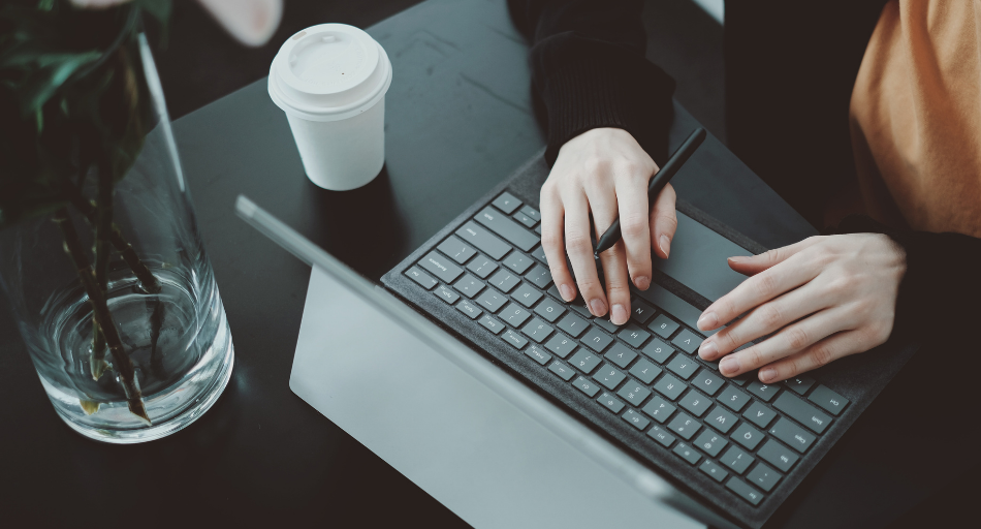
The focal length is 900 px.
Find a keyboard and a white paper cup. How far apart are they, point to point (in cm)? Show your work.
Keyboard: pixel (625, 359), depth ≈ 53.6 cm
White paper cup: pixel (335, 102), depth ≈ 55.5 cm
Difference across the image ≈ 23.6 cm
Depth difference = 55.5 − 53.6 = 1.9 cm
Total distance = √(difference across the image² + depth difference²) = √(23.6² + 1.9²) = 23.7 cm
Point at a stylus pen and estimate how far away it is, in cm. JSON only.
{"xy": [656, 184], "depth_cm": 61.1}
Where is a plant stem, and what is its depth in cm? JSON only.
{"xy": [101, 315], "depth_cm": 43.3}
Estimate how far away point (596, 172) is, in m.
0.62
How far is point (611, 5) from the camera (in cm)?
73.8
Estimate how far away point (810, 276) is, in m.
0.58
